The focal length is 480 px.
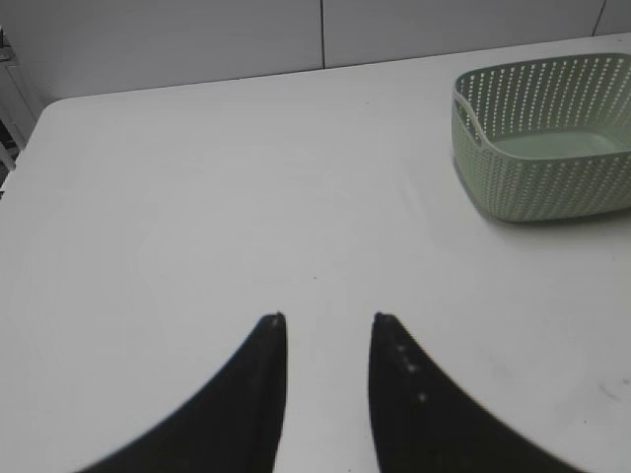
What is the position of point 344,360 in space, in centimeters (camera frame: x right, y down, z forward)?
(2.1, 10.2, 35.6)

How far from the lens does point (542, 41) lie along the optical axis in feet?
2.382

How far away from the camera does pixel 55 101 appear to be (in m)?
0.650

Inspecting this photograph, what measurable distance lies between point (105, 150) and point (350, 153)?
278 mm

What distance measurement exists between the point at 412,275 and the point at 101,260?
0.897 ft

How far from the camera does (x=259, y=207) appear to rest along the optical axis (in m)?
0.476

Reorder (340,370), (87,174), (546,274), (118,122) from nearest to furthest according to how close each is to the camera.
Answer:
(340,370), (546,274), (87,174), (118,122)

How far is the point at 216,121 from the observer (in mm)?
593

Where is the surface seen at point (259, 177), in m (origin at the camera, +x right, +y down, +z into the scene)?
(-0.059, -0.045, 0.509)

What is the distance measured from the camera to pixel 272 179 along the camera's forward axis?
50.6 centimetres

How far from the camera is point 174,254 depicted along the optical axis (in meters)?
0.436

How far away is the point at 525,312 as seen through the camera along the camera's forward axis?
38.0 centimetres

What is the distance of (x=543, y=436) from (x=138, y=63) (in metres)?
0.608

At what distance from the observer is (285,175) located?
0.511 meters

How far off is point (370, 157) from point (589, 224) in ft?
0.715

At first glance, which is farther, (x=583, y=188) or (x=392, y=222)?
(x=392, y=222)

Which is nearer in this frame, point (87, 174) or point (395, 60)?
point (87, 174)

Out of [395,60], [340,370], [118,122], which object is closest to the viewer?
[340,370]

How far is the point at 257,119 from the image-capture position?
0.592 meters

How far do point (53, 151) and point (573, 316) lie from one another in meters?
0.551

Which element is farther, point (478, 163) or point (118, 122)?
point (118, 122)

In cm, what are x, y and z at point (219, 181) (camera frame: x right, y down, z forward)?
(-10.1, -4.0, 50.7)

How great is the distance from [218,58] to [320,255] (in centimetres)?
36.3
